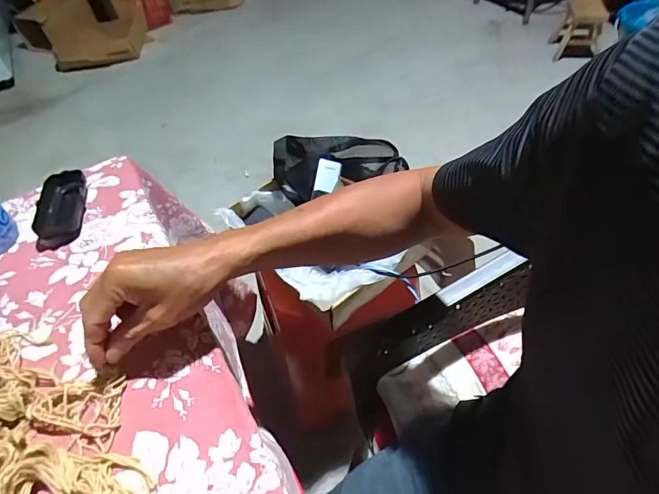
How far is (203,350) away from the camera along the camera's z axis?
1.296 feet

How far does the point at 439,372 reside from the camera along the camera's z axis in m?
0.630

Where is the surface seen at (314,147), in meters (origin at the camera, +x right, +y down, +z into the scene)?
(-0.032, -0.213, 0.881)

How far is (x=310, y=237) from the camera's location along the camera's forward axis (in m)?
0.397

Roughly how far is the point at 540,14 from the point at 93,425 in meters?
2.694

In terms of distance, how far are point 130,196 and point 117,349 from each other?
25.7cm

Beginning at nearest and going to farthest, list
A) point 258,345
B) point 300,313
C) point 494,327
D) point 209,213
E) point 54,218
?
point 54,218 → point 494,327 → point 300,313 → point 258,345 → point 209,213

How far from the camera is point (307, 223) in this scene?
1.298 feet

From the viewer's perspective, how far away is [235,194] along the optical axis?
1.794m

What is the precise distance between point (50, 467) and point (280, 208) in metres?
0.613

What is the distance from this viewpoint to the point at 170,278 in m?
0.338

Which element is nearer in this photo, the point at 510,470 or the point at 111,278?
the point at 111,278

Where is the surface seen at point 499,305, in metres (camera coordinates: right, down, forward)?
(0.246, 0.085, 0.601)

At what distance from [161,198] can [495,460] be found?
591 mm

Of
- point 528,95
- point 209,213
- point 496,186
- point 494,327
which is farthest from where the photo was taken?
point 528,95

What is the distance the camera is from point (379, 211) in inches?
16.56

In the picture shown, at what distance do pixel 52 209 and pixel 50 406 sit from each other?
0.905ft

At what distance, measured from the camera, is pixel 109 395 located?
1.204ft

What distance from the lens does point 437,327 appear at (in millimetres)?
566

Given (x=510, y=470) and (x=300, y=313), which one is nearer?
(x=510, y=470)

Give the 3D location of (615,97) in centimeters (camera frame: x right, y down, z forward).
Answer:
(15.4, -8.0, 22.6)

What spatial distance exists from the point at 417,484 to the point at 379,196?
0.347 m

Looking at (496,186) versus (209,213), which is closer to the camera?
(496,186)
